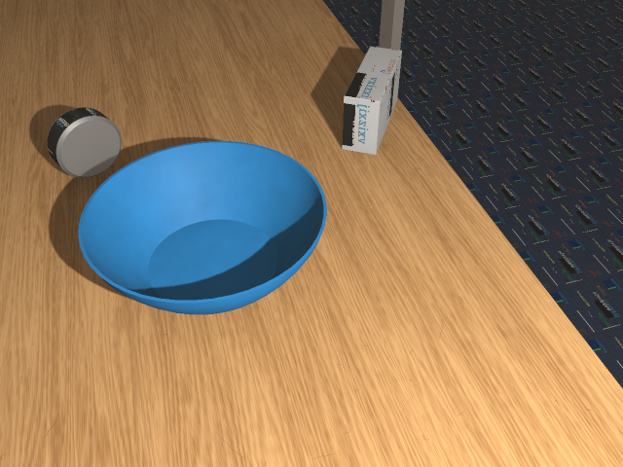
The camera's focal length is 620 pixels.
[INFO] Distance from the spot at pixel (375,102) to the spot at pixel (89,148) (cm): 36 cm
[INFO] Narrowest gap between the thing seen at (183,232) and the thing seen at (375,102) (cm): 14 cm
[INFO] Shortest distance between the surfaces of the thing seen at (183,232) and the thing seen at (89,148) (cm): 11 cm
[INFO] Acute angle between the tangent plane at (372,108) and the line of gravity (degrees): 0°
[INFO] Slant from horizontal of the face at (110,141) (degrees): 90°
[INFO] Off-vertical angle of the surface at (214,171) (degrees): 33°
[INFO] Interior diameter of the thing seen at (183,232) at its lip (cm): 24 cm
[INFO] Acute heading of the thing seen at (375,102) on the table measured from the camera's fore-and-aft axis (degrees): 17°
